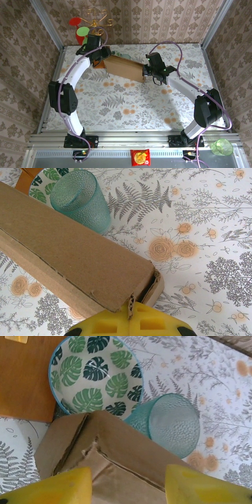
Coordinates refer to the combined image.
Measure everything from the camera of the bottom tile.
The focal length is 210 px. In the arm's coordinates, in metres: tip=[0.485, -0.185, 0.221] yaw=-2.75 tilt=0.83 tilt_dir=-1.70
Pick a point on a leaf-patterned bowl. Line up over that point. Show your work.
Leaf-patterned bowl: at (97, 375)
Where the gripper would land: (111, 471)
Offset right in the image ≈ 0.049 m (as if seen from straight overhead; perspective puts the point's pixel left of the landing spot)
Offset up in the image ≈ 0.118 m
Image right, in the arm's axes = (cos(yaw), sin(yaw)) = (cos(-2.75), sin(-2.75)) = (-0.924, -0.382)
Image up, in the arm's axes = (-sin(yaw), cos(yaw)) = (0.382, -0.924)
Move = offset right × image right + offset up × image up = 0.049 × (-0.924, -0.382) + 0.118 × (0.382, -0.924) = (0.000, -0.128) m
New position = tip + move = (0.485, -0.185) + (0.000, -0.128) = (0.485, -0.313) m
Length of the move = √(0.000² + (-0.128)²) = 0.128 m
Lined up before the move (within 0.02 m)? 0.128 ≥ 0.02, so no
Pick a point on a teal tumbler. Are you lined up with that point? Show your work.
Teal tumbler: at (173, 424)
Where the gripper would land: (111, 471)
Offset right in the image ≈ 0.111 m
Offset up in the image ≈ 0.039 m
Image right, in the arm's axes = (cos(yaw), sin(yaw)) = (cos(-2.75), sin(-2.75)) = (-0.924, -0.382)
Image up, in the arm's axes = (-sin(yaw), cos(yaw)) = (0.382, -0.924)
Move = offset right × image right + offset up × image up = 0.111 × (-0.924, -0.382) + 0.039 × (0.382, -0.924) = (-0.088, -0.078) m
New position = tip + move = (0.485, -0.185) + (-0.088, -0.078) = (0.397, -0.263) m
Length of the move = √((-0.088)² + (-0.078)²) = 0.118 m
Lined up (within 0.02 m)? 0.118 ≥ 0.02, so no
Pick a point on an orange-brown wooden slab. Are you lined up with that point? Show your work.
Orange-brown wooden slab: at (3, 375)
Where the gripper would land: (111, 471)
Offset right in the image ≈ -0.069 m
Offset up in the image ≈ 0.098 m
Image right, in the arm's axes = (cos(yaw), sin(yaw)) = (cos(-2.75), sin(-2.75)) = (-0.924, -0.382)
Image up, in the arm's axes = (-sin(yaw), cos(yaw)) = (0.382, -0.924)
Move = offset right × image right + offset up × image up = -0.069 × (-0.924, -0.382) + 0.098 × (0.382, -0.924) = (0.101, -0.064) m
New position = tip + move = (0.485, -0.185) + (0.101, -0.064) = (0.586, -0.249) m
Length of the move = √(0.101² + (-0.064)²) = 0.120 m
Lined up (within 0.02 m)? 0.120 ≥ 0.02, so no
